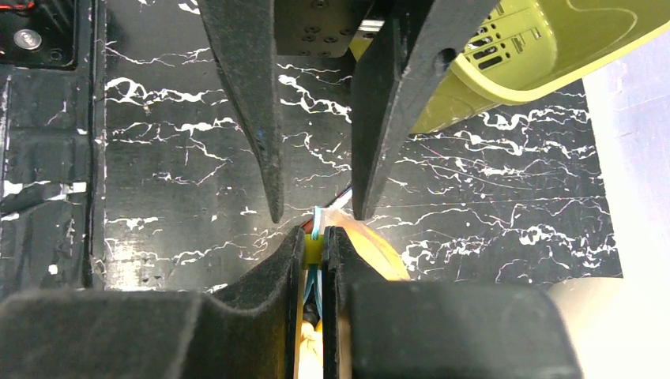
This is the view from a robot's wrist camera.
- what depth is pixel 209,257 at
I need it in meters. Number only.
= 0.341
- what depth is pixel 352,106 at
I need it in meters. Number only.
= 0.166
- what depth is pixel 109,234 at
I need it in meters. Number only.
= 0.316
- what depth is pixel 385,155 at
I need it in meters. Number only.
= 0.137
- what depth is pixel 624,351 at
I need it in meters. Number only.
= 0.272
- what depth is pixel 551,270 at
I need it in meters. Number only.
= 0.486
